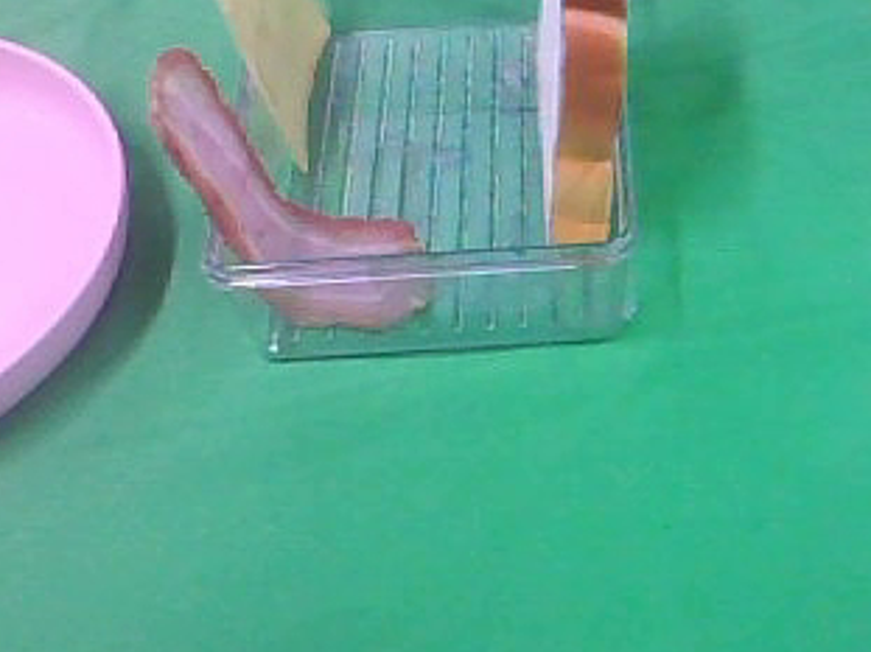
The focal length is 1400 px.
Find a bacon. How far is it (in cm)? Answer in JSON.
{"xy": [264, 228], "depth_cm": 45.0}
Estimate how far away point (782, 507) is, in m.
0.418
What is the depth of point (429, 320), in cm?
45.7
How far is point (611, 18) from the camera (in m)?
0.412
